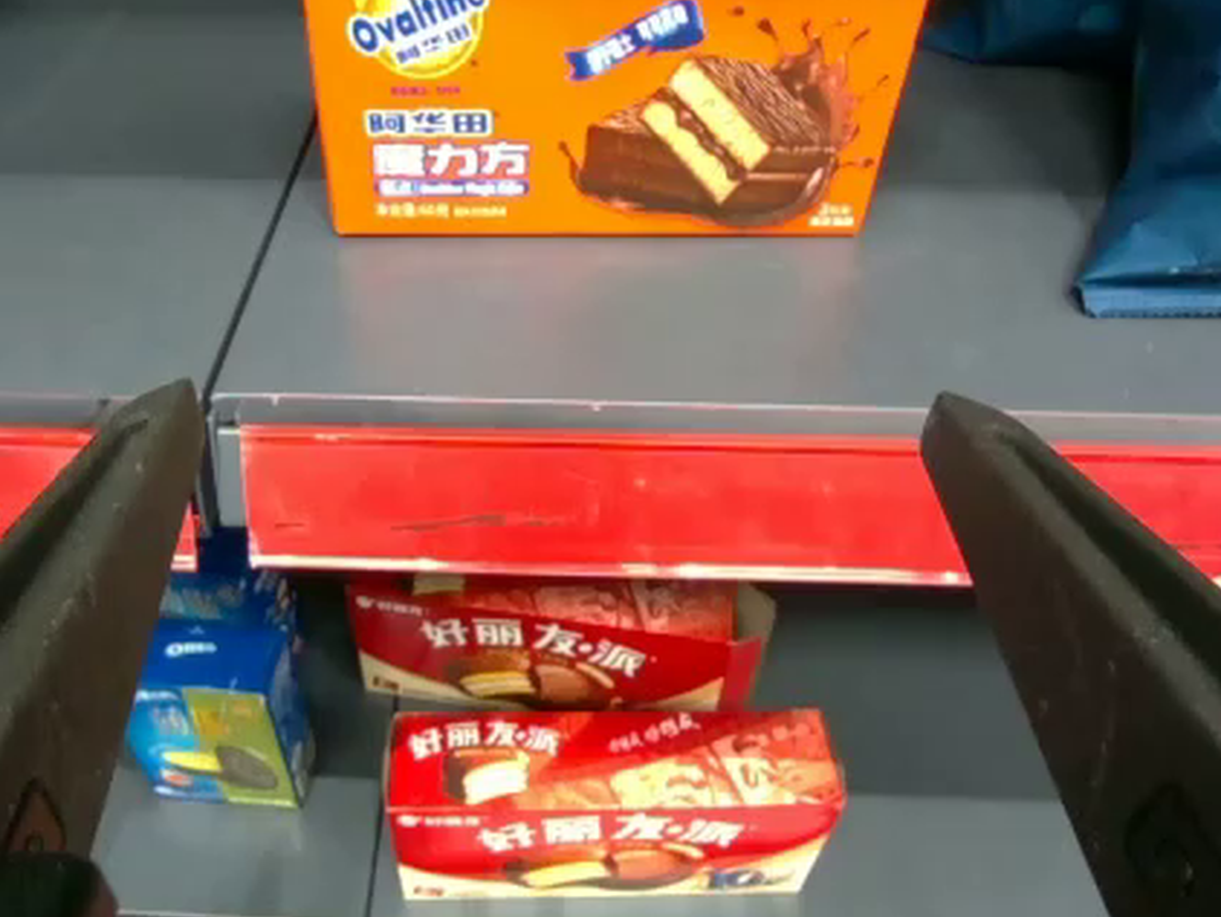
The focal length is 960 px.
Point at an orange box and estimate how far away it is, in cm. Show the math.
Position in the image: (614, 76)
Edge pixels: (313, 80), (904, 80)
Size in pixels = 904 - 313 = 591 px
Physical size: about 18.5 cm
Distance = focal length * physical size / size in pixels = 960 * 18.5 / 591 = 30.1 cm
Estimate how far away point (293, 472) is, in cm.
26.9
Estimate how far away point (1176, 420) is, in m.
0.26
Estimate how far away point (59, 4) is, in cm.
47.7
